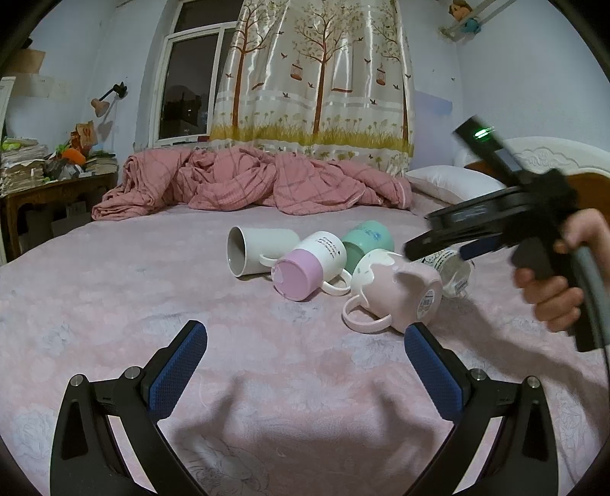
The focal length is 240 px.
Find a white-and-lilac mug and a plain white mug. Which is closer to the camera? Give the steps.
White-and-lilac mug: at (305, 263), depth: about 30.9 cm
Plain white mug: at (256, 248), depth: about 34.9 cm
Compare the depths: 30.9 < 34.9
Closer: white-and-lilac mug
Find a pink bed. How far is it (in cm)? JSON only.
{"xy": [114, 298], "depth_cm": 25.7}
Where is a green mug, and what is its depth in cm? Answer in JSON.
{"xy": [366, 239], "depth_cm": 38.0}
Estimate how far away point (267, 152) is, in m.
1.229
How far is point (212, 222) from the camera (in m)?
0.710
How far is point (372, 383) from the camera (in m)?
0.177
